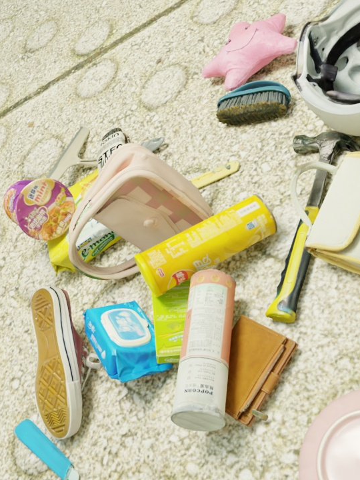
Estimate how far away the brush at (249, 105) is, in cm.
109.7
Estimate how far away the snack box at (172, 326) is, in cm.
92.7
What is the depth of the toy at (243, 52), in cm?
116.8
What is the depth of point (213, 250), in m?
0.890
